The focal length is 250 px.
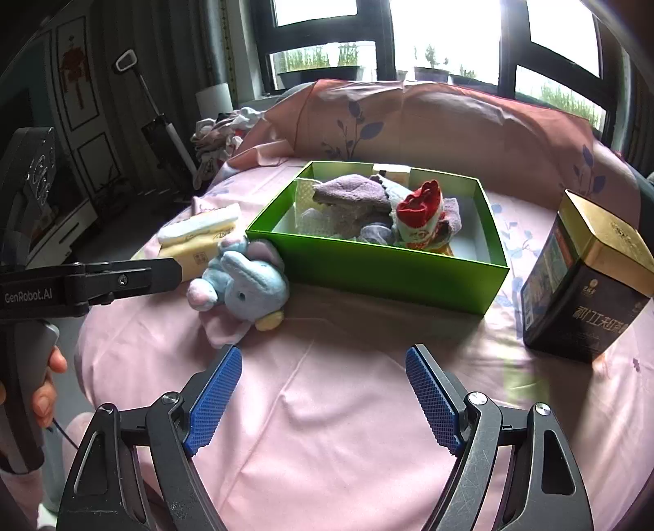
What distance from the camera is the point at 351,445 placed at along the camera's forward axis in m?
0.165

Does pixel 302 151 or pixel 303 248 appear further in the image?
pixel 302 151

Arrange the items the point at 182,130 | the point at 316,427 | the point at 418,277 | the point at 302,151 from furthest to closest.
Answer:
1. the point at 182,130
2. the point at 302,151
3. the point at 418,277
4. the point at 316,427

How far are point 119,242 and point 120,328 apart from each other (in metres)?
1.520

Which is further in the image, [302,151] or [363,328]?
[302,151]

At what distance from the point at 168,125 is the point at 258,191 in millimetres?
1020

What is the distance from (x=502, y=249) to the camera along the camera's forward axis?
0.202 m

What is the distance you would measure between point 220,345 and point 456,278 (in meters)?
0.228

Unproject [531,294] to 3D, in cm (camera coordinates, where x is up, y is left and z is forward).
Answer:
(-1.6, -23.4, 21.5)

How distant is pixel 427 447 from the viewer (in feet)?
0.504

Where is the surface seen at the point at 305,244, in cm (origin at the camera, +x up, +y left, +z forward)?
(3.5, 1.8, 24.6)

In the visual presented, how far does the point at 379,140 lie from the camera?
1.718ft

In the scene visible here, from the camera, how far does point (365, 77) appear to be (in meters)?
0.963

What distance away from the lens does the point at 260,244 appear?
253mm

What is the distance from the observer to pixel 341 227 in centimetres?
28.0

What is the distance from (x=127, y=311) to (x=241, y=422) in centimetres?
24.8

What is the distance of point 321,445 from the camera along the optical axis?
0.167 m
